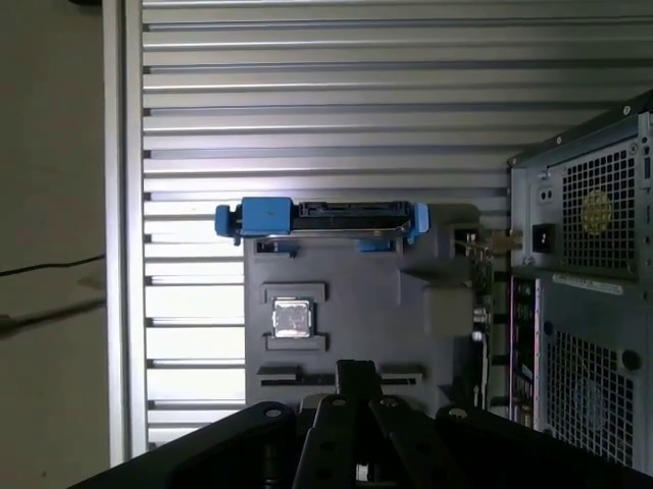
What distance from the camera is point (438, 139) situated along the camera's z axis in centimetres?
37.4

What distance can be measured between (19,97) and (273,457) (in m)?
1.50

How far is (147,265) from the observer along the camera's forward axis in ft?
1.24

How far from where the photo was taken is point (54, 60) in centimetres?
119.1

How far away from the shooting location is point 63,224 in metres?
1.19

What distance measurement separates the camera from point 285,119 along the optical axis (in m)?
0.38

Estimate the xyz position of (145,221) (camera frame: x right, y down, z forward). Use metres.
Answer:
(-0.171, -0.026, 0.379)

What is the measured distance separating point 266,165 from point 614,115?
0.27m

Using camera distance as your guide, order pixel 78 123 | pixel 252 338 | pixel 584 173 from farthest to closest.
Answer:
pixel 78 123
pixel 252 338
pixel 584 173

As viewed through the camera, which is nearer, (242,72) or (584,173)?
(584,173)

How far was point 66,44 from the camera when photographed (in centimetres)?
119.1

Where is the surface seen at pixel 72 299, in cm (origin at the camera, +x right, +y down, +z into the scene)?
(-74.8, 14.8, 117.6)

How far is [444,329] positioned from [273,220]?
116 mm

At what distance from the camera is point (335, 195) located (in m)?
0.38

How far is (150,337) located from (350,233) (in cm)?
25.2

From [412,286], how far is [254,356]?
0.16 meters

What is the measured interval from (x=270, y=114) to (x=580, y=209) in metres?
0.27

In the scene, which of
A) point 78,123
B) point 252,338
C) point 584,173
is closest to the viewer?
point 584,173

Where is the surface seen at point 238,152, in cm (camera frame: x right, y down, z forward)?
(-8.3, -9.0, 37.7)

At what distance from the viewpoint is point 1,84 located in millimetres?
1197

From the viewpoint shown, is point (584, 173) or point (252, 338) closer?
point (584, 173)

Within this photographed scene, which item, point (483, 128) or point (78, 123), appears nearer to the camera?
point (483, 128)

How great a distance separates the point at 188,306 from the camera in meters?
0.38
